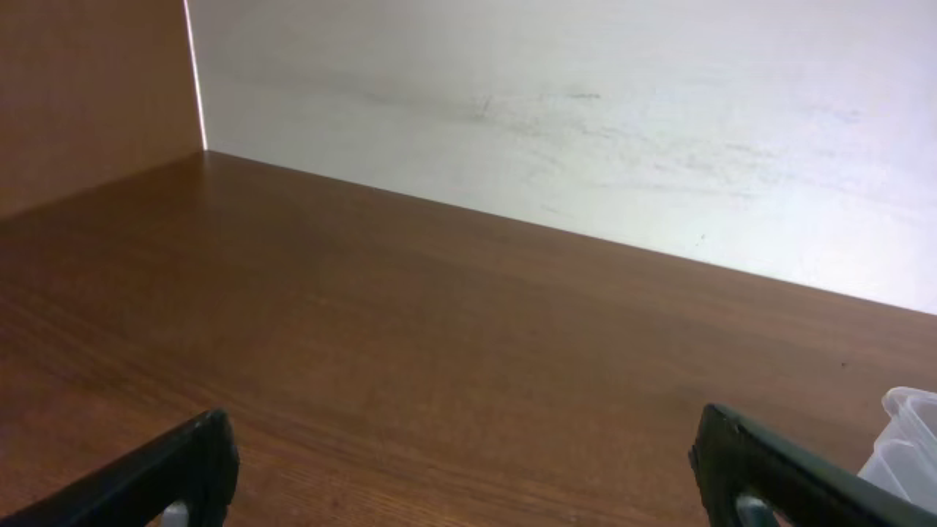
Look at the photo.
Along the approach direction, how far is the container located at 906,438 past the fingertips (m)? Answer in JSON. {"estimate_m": 0.104}
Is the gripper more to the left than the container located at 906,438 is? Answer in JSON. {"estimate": true}
